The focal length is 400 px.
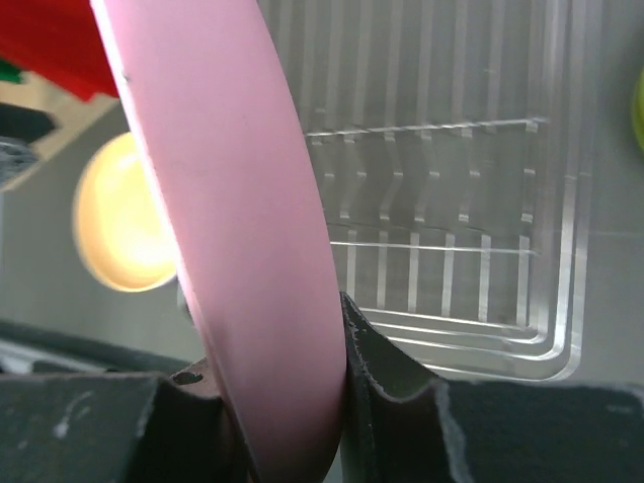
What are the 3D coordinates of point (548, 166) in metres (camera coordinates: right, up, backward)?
(0.196, 0.065, -0.342)

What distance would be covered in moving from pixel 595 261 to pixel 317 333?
0.331 m

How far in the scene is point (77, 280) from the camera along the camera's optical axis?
576mm

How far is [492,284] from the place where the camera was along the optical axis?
1.171 feet

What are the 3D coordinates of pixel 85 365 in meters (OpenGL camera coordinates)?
(-0.048, -0.025, -0.080)

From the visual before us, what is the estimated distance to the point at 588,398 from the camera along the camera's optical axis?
1.46 inches

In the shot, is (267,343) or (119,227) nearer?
(267,343)

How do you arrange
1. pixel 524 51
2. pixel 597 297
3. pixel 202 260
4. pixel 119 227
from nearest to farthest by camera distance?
1. pixel 202 260
2. pixel 597 297
3. pixel 524 51
4. pixel 119 227

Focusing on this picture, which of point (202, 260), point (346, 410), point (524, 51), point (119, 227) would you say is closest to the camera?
point (202, 260)

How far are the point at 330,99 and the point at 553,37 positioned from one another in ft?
0.691

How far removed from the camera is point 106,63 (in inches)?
16.00

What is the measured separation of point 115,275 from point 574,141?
20.55 inches

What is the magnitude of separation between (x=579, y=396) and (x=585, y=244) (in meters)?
0.352

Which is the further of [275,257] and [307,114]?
[307,114]

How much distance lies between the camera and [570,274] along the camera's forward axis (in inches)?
13.10

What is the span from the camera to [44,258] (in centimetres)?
60.9

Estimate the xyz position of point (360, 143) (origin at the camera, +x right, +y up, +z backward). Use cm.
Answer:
(4.0, 10.1, -41.0)

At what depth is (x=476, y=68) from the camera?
368mm

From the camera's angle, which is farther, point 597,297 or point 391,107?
point 391,107

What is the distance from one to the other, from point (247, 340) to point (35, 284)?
0.695 meters

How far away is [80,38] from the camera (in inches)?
15.05

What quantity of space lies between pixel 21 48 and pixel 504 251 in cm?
46.4

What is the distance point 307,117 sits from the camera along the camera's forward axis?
1.431 ft
